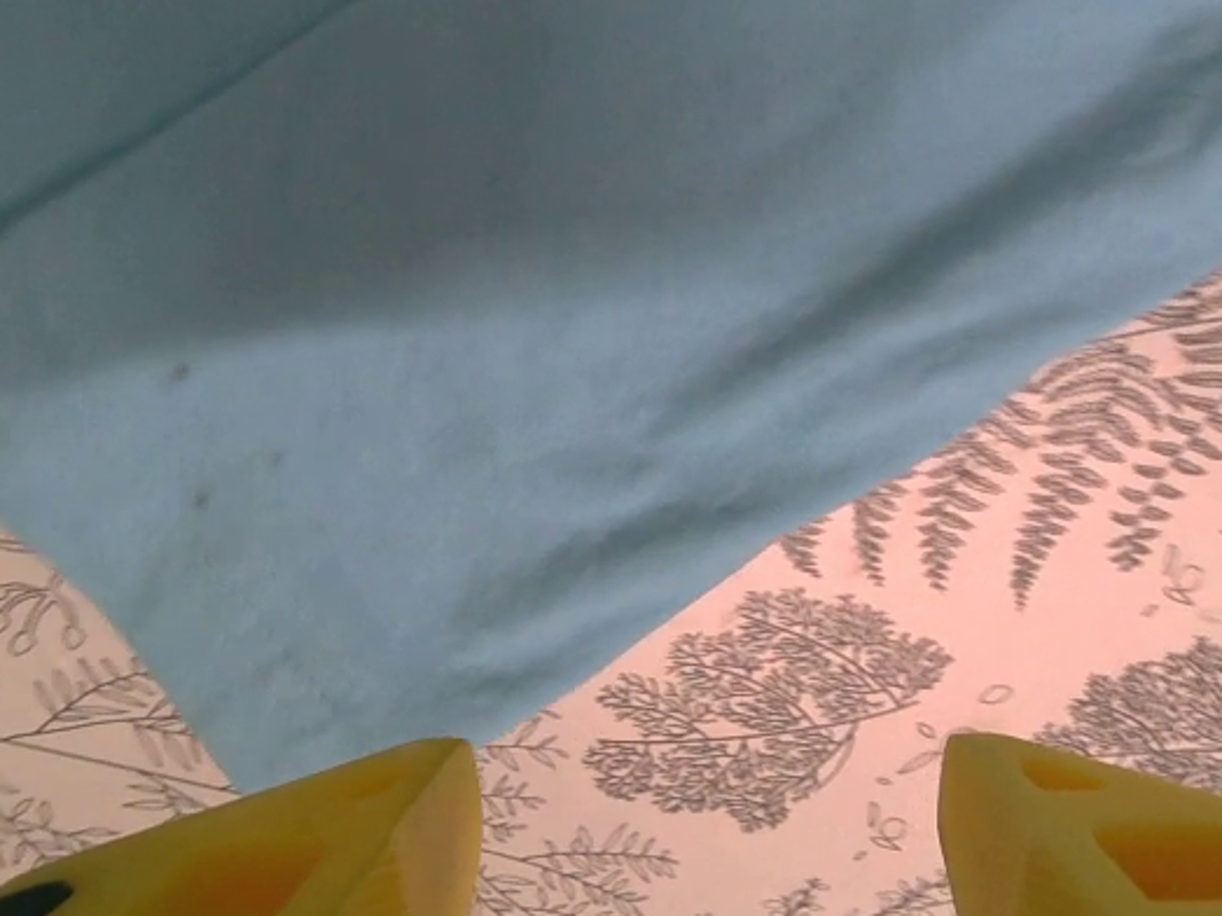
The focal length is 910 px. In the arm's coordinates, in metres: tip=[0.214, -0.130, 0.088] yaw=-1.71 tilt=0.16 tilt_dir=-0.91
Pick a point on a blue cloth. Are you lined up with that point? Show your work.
Blue cloth: at (445, 260)
Going straight down, the gripper lands at: (660, 493)
Offset right in the picture ≈ -0.033 m
Offset up in the picture ≈ 0.044 m
Picture right, in the arm's axes = (cos(yaw), sin(yaw)) = (cos(-1.71), sin(-1.71)) = (-0.139, -0.990)
Picture up, in the arm's axes = (-sin(yaw), cos(yaw)) = (0.990, -0.139)
Move = offset right * picture right + offset up * picture up = -0.033 * (-0.139, -0.990) + 0.044 * (0.990, -0.139) = (0.048, 0.027) m
Target = tip + move = (0.214, -0.130) + (0.048, 0.027) = (0.262, -0.103) m
Distance to move = sqrt(0.048^2 + 0.027^2) = 0.055 m
Lined up (within 0.02 m)? 0.055 >= 0.02, so no
